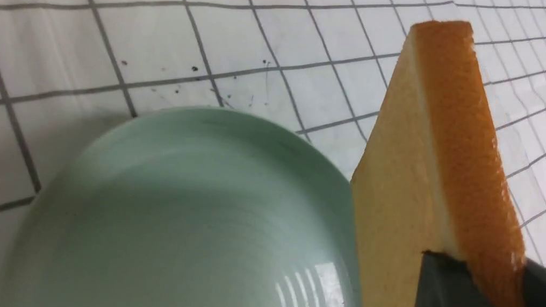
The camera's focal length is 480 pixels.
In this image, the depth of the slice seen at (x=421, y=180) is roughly twelve centimetres.
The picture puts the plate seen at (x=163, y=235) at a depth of twenty centimetres.
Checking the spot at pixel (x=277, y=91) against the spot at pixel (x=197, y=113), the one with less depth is the spot at pixel (x=197, y=113).
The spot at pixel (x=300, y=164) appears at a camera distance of twenty-five centimetres.
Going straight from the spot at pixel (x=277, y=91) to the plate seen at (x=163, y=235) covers eleven centimetres.
